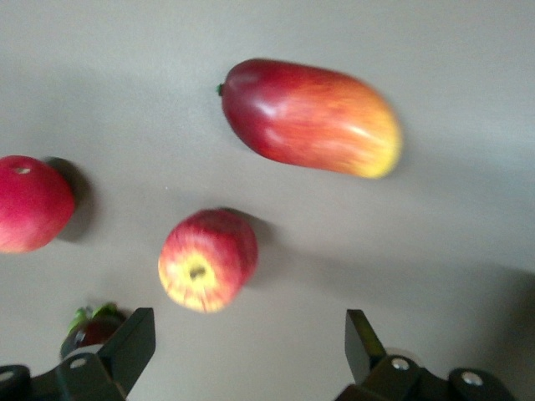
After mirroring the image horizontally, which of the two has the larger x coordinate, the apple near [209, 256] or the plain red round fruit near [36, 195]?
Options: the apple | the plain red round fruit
the plain red round fruit
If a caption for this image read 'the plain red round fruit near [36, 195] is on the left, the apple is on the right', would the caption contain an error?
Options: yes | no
no
